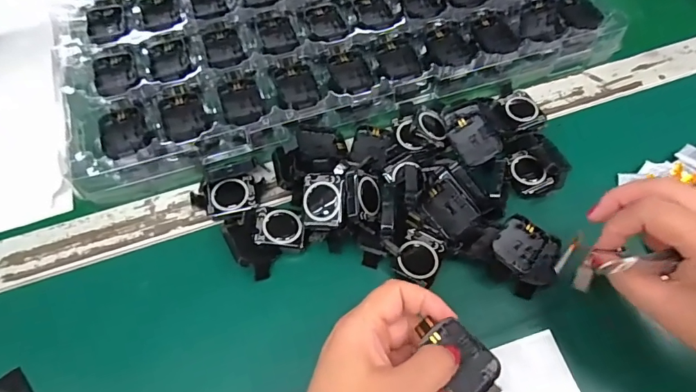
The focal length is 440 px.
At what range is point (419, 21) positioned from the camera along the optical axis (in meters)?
0.408

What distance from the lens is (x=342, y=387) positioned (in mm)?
206

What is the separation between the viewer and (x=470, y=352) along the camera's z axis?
0.238m

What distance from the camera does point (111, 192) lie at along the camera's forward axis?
347 millimetres

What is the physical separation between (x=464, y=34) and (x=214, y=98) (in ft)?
0.746

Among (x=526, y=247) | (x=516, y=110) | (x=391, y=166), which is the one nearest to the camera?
(x=526, y=247)

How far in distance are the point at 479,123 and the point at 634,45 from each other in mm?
429

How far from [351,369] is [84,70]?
0.336 m

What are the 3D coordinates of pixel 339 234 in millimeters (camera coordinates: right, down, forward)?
(-6, 28, 310)

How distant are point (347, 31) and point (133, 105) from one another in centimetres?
19.1

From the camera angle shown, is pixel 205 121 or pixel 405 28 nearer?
pixel 205 121

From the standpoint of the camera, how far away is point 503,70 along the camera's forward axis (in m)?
0.390

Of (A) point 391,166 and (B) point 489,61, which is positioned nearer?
(A) point 391,166

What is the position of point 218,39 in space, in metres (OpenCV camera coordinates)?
(-0.114, -0.138, 0.399)

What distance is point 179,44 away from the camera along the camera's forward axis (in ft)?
1.304

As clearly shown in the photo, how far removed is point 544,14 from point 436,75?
126mm

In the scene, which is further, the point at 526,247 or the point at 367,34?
the point at 367,34

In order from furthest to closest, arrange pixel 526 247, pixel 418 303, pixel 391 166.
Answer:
pixel 391 166
pixel 526 247
pixel 418 303

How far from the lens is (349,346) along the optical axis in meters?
0.221

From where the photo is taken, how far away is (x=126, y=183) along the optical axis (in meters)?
0.351

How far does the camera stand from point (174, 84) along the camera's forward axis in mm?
372

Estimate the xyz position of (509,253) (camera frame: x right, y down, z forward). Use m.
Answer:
(0.115, 0.041, 0.302)

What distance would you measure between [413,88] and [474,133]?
6.8 cm
